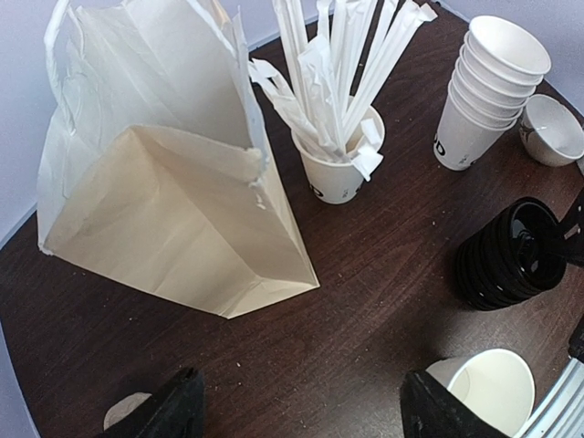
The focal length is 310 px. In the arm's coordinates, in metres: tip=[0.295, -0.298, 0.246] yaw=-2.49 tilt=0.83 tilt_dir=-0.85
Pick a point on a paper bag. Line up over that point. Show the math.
Paper bag: pixel (162, 200)
Going straight down, the gripper lands at: (318, 362)
Error right in the image ≈ -0.064 m
Error up in the image ≈ 0.074 m
Image right, in the arm's axes = (cos(yaw), sin(yaw)) = (cos(-2.49), sin(-2.49)) = (-0.795, -0.606)
Image up, in the arm's axes = (-sin(yaw), cos(yaw)) = (0.606, -0.795)
Move = error right * image right + error up * image up = -0.064 * (-0.795, -0.606) + 0.074 * (0.606, -0.795) = (0.096, -0.020) m
Goal = tip + move = (0.295, -0.298) + (0.096, -0.020) = (0.391, -0.318) m
Length of the move = sqrt(0.096^2 + (-0.020)^2) = 0.098 m
Lined up before the move (within 0.02 m)? 0.098 >= 0.02, so no
